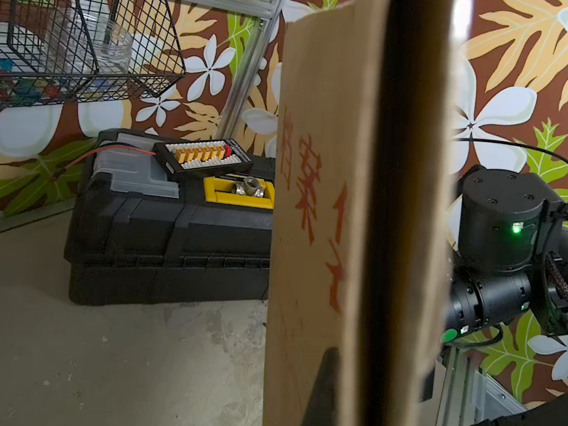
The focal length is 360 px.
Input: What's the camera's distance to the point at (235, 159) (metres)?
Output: 0.620 metres
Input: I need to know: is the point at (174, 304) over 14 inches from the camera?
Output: Yes
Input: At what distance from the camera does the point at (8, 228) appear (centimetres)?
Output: 64.3 centimetres
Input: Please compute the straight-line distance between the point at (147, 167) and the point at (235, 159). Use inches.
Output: 5.2 inches
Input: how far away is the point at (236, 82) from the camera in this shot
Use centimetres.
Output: 88.3 centimetres
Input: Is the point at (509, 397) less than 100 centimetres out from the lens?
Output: Yes
